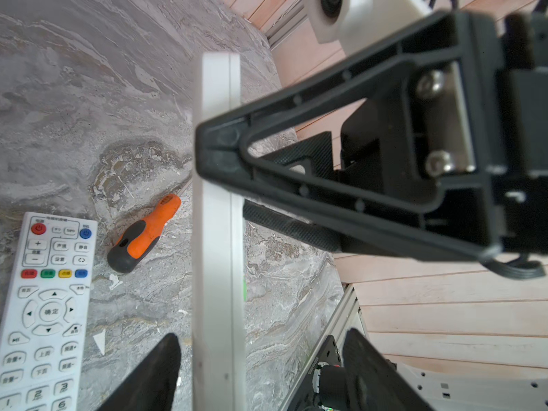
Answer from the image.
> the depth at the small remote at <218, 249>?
6.9 cm
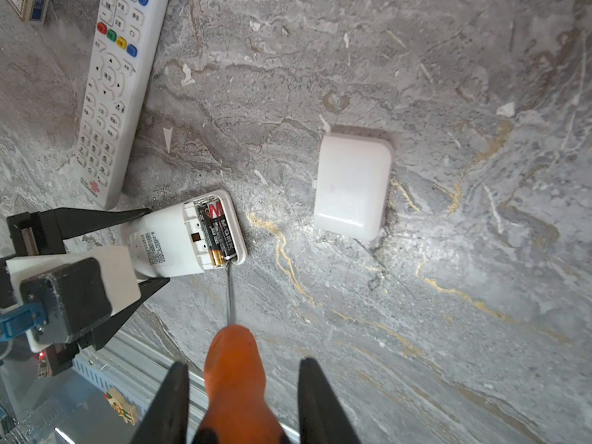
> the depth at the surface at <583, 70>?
14.5 cm
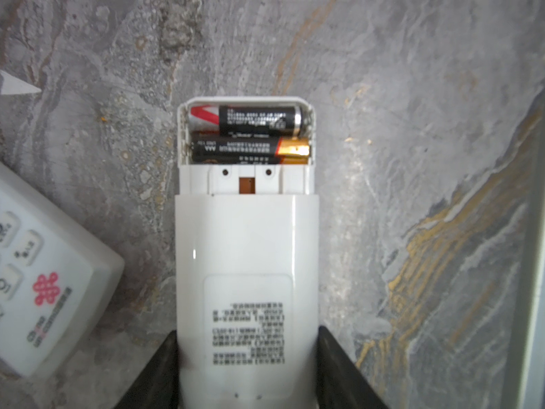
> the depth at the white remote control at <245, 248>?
8.1 cm
